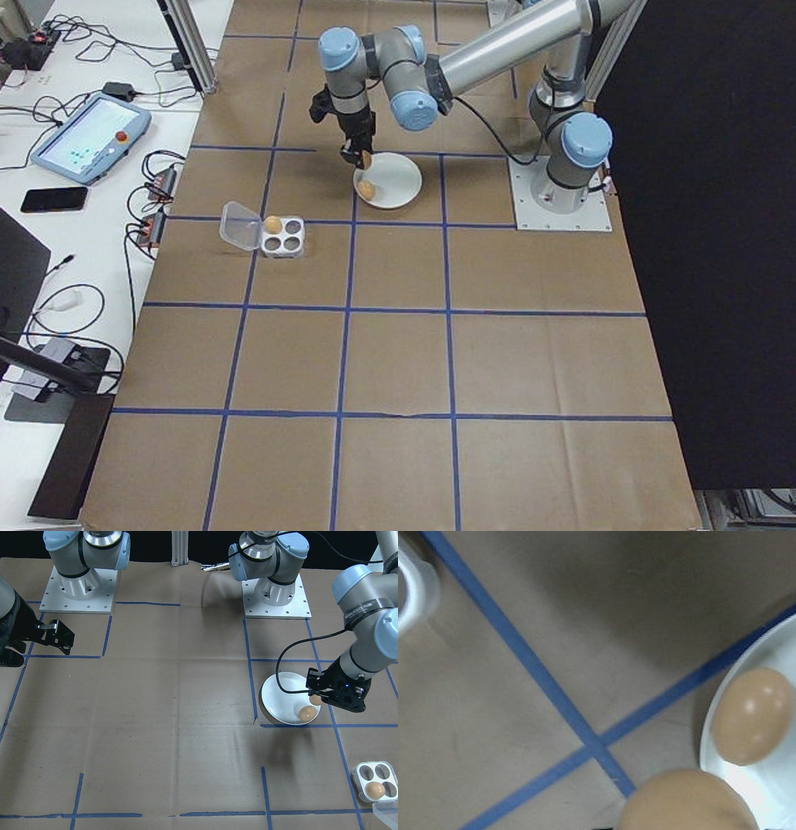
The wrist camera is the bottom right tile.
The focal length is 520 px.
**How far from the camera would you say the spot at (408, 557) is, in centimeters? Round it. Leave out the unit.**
28

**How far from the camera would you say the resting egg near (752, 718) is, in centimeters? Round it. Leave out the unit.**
28

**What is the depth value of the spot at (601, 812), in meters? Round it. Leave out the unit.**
0.32

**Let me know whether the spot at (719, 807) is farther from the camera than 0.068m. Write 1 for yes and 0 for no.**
1

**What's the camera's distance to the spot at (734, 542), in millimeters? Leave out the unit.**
277

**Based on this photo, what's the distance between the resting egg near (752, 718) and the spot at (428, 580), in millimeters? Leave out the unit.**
193

